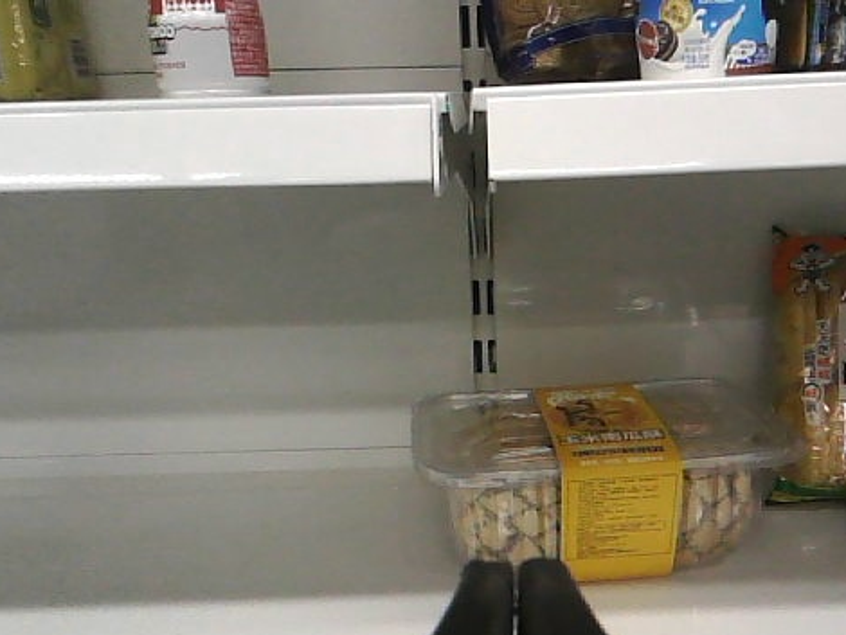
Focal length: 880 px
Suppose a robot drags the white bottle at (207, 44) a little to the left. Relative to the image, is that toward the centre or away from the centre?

Away from the centre.

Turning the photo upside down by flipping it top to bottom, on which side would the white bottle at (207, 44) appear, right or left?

Left.

